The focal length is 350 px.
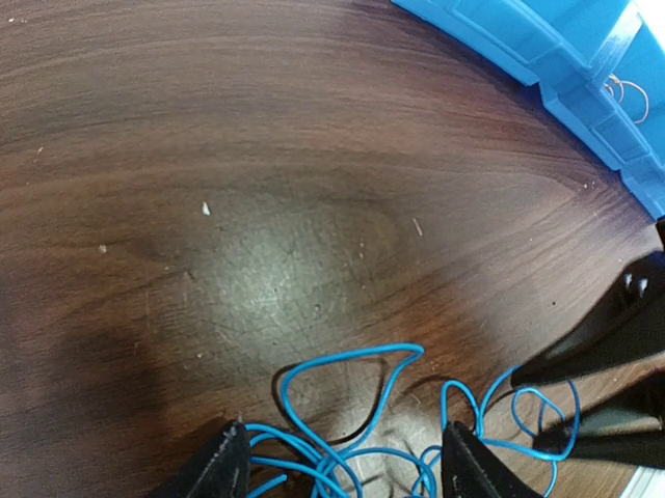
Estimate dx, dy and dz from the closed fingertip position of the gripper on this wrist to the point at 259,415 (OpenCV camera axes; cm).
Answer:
(-2.8, -0.1, 1.3)

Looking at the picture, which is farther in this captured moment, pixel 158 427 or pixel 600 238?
pixel 600 238

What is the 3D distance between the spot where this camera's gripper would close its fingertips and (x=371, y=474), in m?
0.039

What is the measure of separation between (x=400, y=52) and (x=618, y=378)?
0.285 meters

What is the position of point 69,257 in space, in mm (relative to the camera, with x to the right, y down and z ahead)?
(-89, 0, 91)

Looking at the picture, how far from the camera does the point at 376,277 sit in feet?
0.445

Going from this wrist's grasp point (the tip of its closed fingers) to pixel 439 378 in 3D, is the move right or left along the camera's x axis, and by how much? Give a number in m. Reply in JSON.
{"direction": "right", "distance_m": 0.040}

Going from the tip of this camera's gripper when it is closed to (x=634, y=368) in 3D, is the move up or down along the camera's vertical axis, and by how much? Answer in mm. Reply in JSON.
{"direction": "down", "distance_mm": 44}

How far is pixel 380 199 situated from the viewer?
0.477 ft

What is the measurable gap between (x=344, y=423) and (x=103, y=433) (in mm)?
83

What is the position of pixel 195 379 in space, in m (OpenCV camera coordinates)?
(-0.046, 0.038, 0.101)

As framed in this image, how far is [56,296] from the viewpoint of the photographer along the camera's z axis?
3.42 inches

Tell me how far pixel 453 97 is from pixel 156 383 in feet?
0.675

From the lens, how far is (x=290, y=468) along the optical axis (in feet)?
0.339

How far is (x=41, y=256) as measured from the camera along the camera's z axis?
87 millimetres

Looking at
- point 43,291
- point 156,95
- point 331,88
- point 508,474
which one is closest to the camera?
point 508,474

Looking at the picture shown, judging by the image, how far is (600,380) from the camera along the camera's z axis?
7.57 inches

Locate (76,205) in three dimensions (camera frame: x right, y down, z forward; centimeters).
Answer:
(-9.0, -1.8, 9.5)

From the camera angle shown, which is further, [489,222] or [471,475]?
[489,222]

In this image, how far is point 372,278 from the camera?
5.31 inches

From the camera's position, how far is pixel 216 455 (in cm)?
7.1

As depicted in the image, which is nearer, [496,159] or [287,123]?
[287,123]

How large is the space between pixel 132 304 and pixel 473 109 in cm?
20.5

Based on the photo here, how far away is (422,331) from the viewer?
13.9cm

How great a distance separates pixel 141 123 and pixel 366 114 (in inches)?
3.87

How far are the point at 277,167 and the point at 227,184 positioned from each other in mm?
21

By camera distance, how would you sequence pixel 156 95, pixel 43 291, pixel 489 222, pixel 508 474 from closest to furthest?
pixel 508 474
pixel 43 291
pixel 156 95
pixel 489 222
